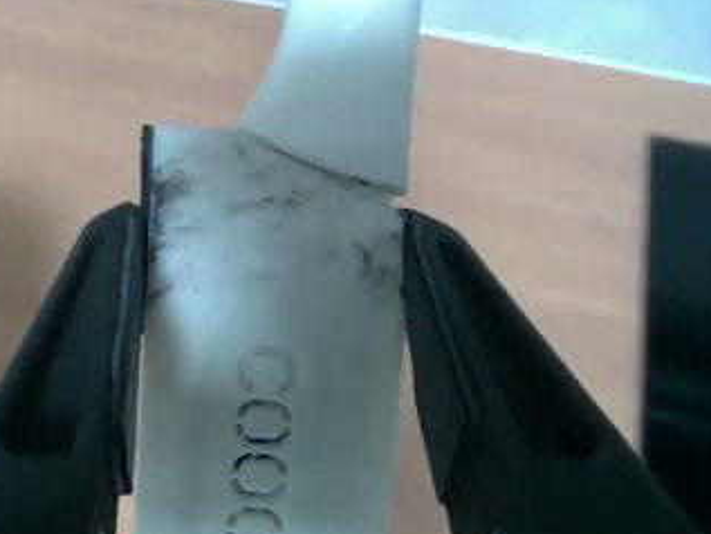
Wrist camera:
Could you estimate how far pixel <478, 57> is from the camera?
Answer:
Around 61.6cm.
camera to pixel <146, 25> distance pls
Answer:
The depth is 61.1cm.
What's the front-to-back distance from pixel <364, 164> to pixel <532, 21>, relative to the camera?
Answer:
Estimated 44.4cm.
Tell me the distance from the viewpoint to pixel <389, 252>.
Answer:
I'd say 14.5cm.
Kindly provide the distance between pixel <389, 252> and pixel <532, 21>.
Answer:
Looks like 49.8cm.
